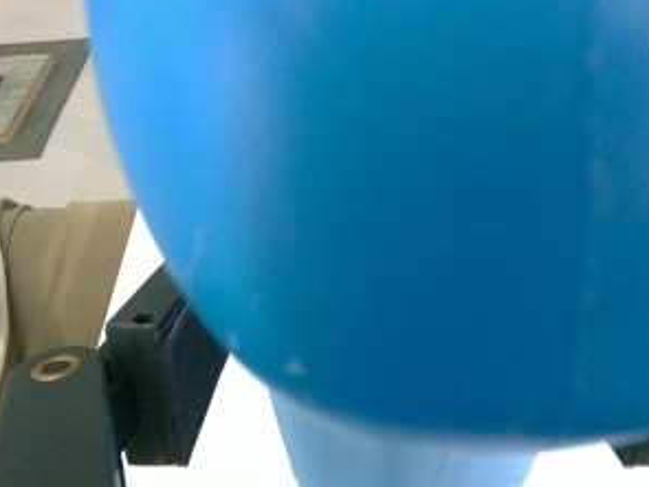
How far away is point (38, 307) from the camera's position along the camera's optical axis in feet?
1.21

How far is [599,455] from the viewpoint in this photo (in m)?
0.15

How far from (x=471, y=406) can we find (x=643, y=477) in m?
0.14

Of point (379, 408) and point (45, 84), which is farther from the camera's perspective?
point (45, 84)

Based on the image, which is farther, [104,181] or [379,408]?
[104,181]

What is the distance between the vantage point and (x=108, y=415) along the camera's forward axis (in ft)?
0.21

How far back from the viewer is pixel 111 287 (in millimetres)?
379

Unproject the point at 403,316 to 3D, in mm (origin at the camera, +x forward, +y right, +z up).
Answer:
(46, 8, -7)

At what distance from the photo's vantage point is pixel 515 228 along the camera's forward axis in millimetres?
42

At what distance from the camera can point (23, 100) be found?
145.6 centimetres

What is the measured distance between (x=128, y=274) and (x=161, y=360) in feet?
0.48

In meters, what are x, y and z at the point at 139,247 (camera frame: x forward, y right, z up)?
(0.220, -0.084, -0.002)

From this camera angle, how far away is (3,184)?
49.69 inches

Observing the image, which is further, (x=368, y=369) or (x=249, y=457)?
(x=249, y=457)

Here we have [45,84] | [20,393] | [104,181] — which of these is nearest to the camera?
[20,393]

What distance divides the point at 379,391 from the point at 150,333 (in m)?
0.04

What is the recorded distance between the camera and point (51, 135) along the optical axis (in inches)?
54.06

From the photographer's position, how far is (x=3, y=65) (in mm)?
1592

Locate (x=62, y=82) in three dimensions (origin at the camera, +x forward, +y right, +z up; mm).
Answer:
(1539, -835, 514)

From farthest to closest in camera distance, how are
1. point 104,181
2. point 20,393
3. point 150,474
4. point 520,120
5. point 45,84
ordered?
point 45,84 > point 104,181 > point 150,474 > point 20,393 > point 520,120

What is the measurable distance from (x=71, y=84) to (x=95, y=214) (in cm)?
135.6
